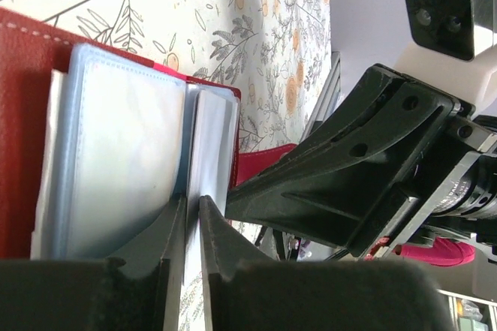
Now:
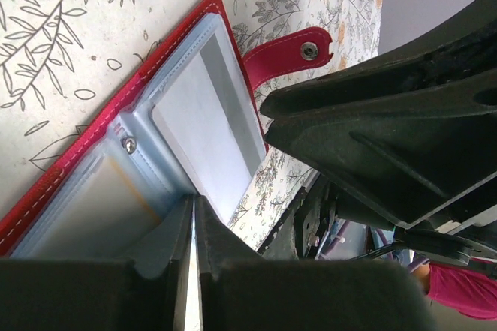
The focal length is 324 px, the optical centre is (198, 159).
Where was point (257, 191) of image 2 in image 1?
hidden
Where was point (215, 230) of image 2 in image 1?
on the gripper
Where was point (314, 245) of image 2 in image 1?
[295, 248]
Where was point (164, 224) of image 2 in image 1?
on the gripper
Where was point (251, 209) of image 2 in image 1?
hidden
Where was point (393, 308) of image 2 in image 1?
on the gripper
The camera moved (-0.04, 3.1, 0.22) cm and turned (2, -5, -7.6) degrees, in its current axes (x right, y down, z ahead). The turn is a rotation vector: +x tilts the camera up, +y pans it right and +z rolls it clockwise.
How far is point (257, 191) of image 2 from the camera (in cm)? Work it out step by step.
Same point in image 1: hidden, so can't triangulate
Estimated depth ≈ 22.0 cm
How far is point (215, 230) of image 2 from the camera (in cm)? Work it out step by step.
Same point in image 1: it moves with the camera, so can't triangulate
Estimated depth ≈ 9.9 cm
